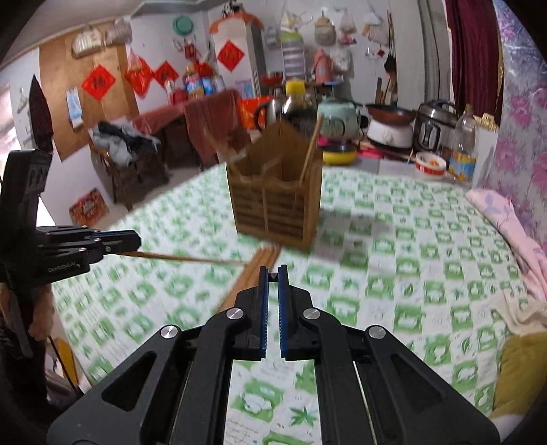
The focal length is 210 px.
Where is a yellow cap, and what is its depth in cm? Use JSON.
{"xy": [295, 85], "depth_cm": 30.8}
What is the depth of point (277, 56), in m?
2.06
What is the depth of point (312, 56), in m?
1.87
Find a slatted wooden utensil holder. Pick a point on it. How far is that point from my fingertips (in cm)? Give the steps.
Where the fingertips would meet: pixel (275, 277), depth ≈ 12.9 cm
Slatted wooden utensil holder: pixel (274, 186), depth ≈ 31.0 cm
Ahead = object depth - fingertip depth = 31.0 - 12.9 = 18.1 cm
Right of the fingertips ≈ -0.1 cm
Down from the fingertips ≈ -8.5 cm
Distance = √(ahead² + right² + down²) = √(18.1² + (-0.1)² + (-8.5)²) = 20.0 cm
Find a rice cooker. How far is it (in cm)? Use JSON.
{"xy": [436, 122], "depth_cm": 62.3}
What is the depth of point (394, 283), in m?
0.26
